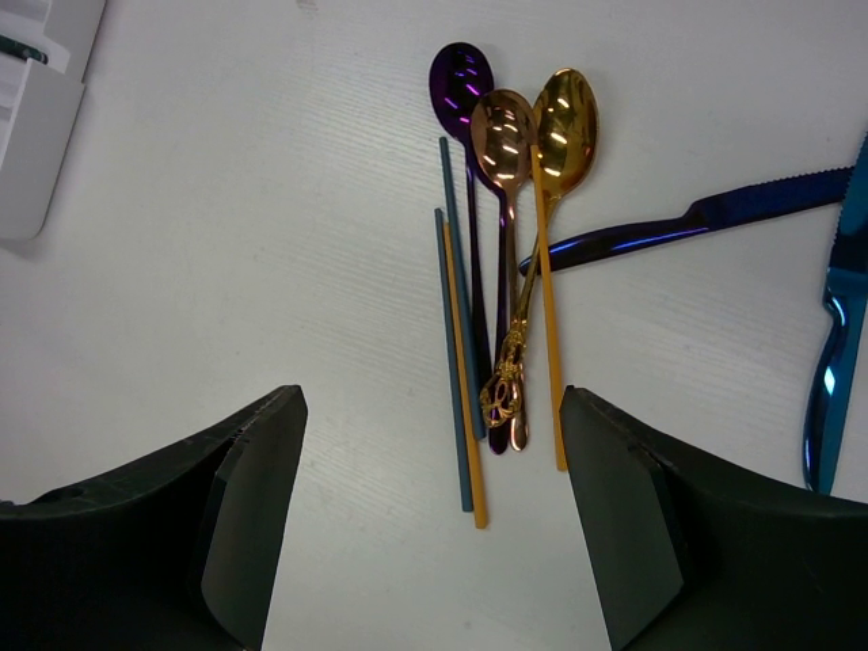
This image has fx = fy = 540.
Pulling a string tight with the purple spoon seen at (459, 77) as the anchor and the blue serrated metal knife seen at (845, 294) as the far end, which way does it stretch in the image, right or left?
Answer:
Right
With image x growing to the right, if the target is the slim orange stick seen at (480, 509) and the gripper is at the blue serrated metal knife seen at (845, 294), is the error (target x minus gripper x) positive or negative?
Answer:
Negative
